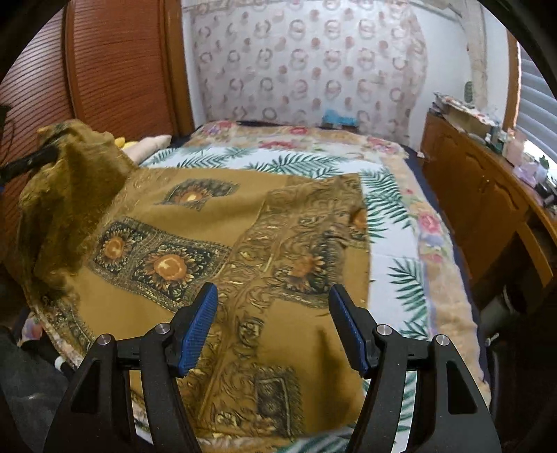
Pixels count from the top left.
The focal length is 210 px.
Looking at this photo, is the spot at x=219, y=105 or the spot at x=212, y=259 farther from where the picture was taken?
Options: the spot at x=212, y=259 | the spot at x=219, y=105

the spot at x=219, y=105

Tell me: the spot at x=425, y=201 or the spot at x=350, y=264, which is nearer the camera?
Options: the spot at x=425, y=201 | the spot at x=350, y=264

the spot at x=350, y=264

How do the spot at x=433, y=96 and the spot at x=227, y=103 compare, which is closer to the camera?
Options: the spot at x=433, y=96 | the spot at x=227, y=103

the spot at x=433, y=96

Is the spot at x=403, y=265 more distant from the camera than 40 cm?
Options: Yes | No

No

Distance from the spot at x=433, y=96 to the spot at x=350, y=264?
Options: 222.4 cm | 359.9 cm | 582.6 cm | 137.4 cm

222.4 cm

